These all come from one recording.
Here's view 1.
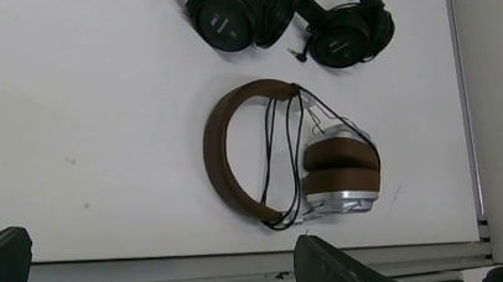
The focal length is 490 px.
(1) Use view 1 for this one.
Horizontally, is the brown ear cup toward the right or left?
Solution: Right
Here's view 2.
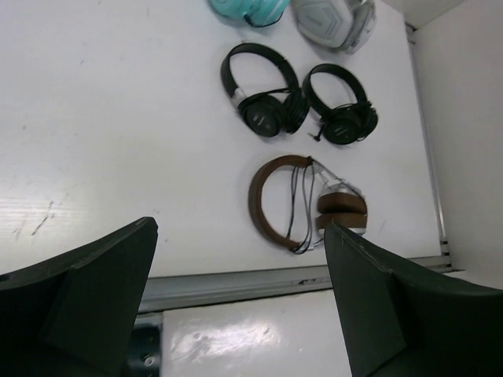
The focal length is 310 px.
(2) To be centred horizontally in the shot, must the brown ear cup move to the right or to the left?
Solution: Left
